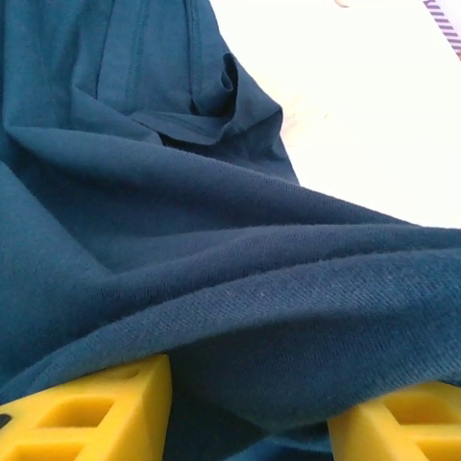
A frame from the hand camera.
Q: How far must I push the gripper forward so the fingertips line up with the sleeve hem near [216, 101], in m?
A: About 0.210 meters along the axis.
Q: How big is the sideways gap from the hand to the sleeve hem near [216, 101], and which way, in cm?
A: Estimate: 2.0 centimeters left.
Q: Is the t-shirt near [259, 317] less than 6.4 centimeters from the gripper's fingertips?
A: yes
